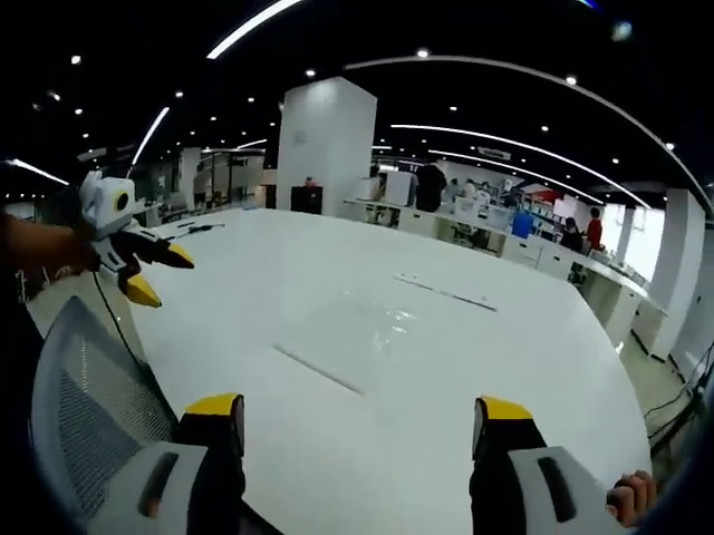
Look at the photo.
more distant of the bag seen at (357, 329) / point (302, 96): point (302, 96)
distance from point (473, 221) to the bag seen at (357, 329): 236 cm
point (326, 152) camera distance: 260 cm
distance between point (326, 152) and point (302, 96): 102 cm
